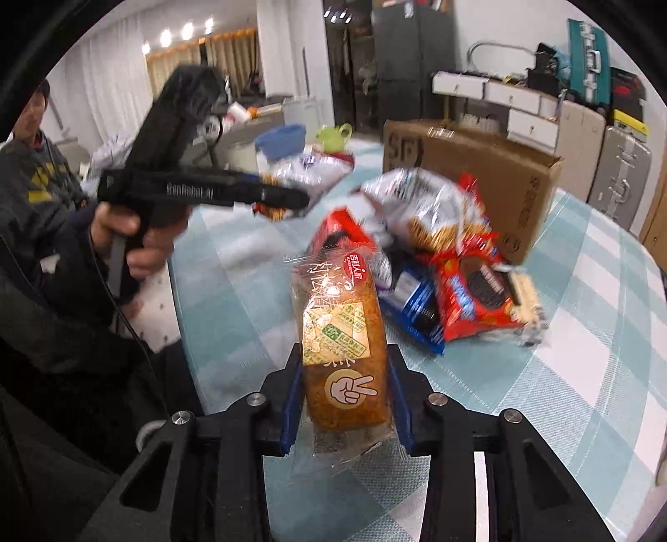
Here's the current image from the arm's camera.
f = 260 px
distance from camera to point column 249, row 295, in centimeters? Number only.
23.9
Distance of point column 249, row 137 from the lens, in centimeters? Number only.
114.1
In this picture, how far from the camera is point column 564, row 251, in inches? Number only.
10.2
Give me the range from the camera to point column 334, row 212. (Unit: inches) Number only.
8.7
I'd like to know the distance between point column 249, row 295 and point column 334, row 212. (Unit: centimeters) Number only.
11.4
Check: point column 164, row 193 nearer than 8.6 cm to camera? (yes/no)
no
